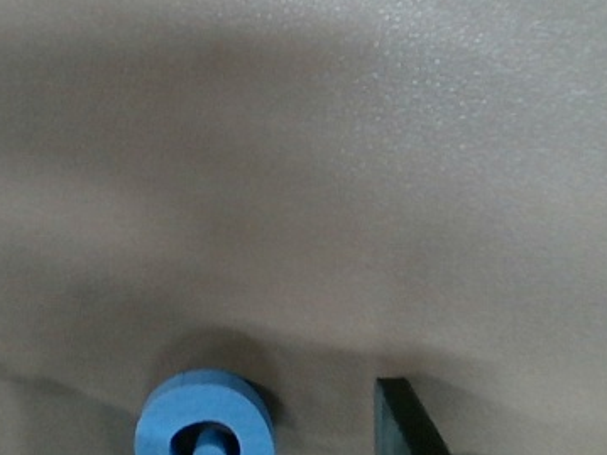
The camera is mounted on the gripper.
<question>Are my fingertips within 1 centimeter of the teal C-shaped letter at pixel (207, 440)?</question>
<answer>No.</answer>
